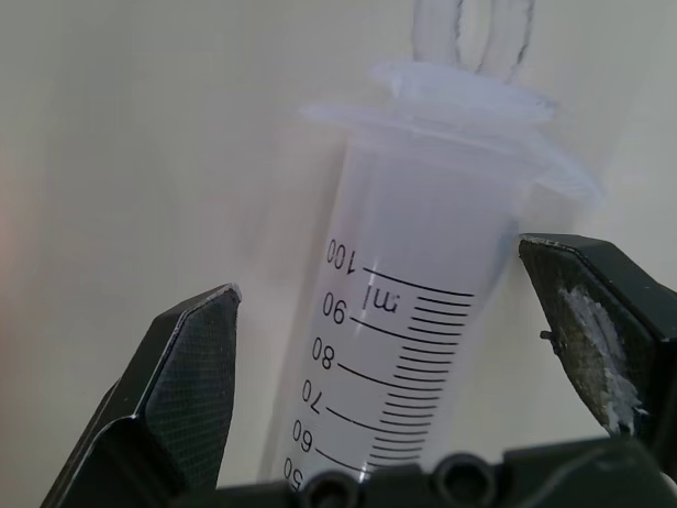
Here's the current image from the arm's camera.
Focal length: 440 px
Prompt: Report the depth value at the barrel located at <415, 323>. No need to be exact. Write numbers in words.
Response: eighty-nine millimetres

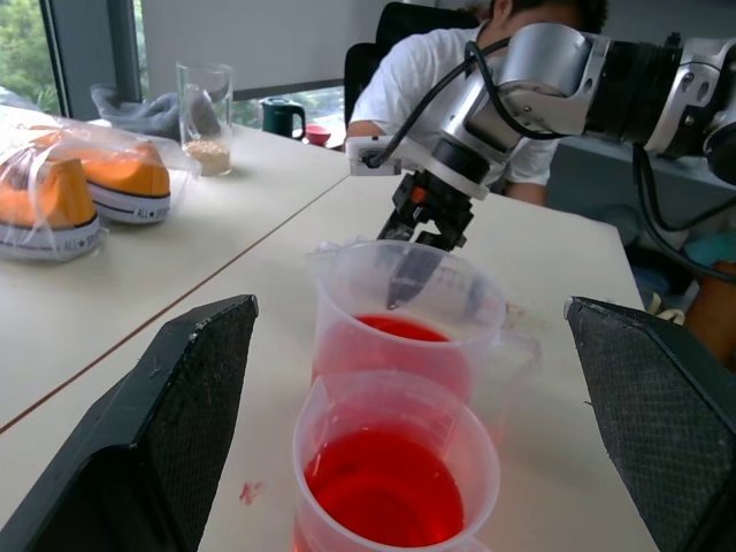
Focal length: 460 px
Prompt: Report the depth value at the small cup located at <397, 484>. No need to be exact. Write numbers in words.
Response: two hundred one millimetres

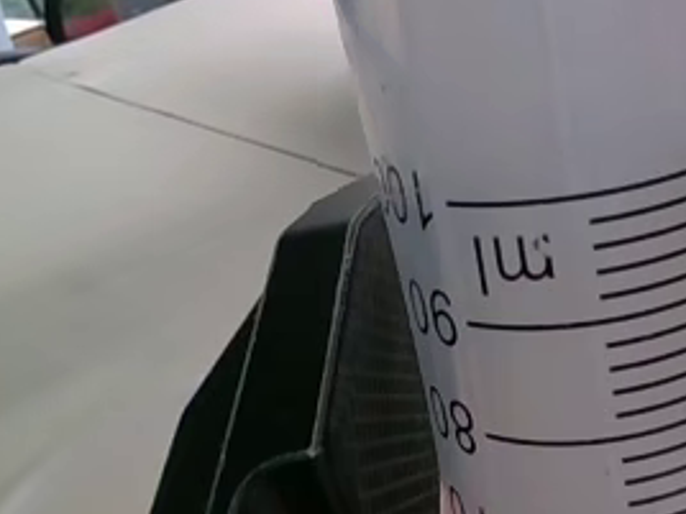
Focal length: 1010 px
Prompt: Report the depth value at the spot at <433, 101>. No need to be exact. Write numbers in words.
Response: seventy-nine millimetres

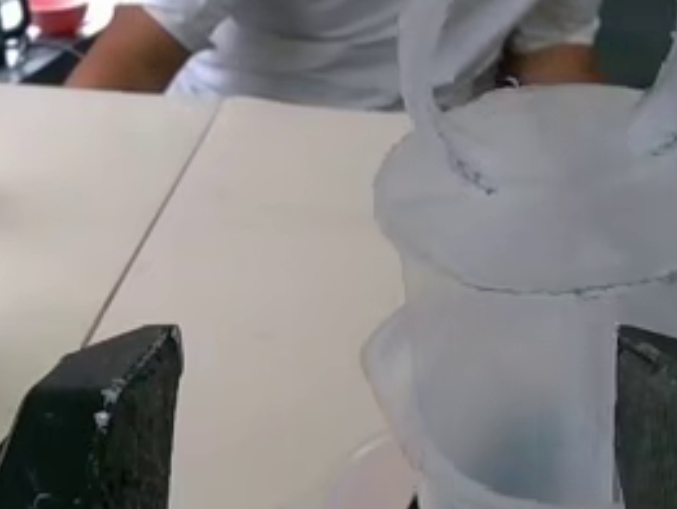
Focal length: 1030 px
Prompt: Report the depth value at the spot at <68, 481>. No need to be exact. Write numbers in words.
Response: sixty-nine millimetres

